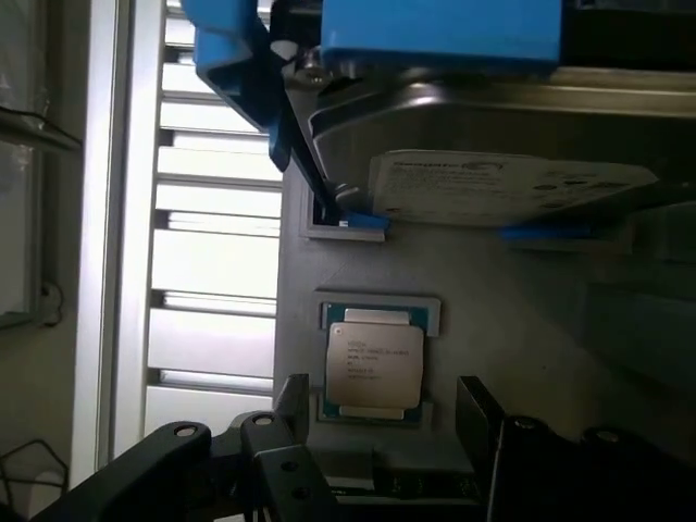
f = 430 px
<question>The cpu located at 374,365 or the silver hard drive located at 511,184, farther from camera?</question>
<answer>cpu</answer>
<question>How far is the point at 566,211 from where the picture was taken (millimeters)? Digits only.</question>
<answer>138</answer>
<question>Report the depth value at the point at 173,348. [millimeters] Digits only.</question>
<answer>214</answer>
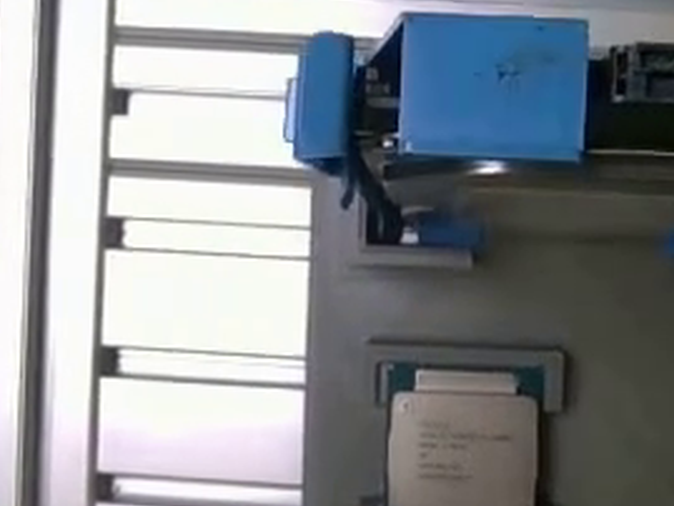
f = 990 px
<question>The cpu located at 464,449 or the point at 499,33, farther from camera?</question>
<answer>cpu located at 464,449</answer>
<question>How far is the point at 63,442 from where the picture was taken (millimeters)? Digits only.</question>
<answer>311</answer>
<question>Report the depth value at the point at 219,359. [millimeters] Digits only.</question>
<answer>306</answer>
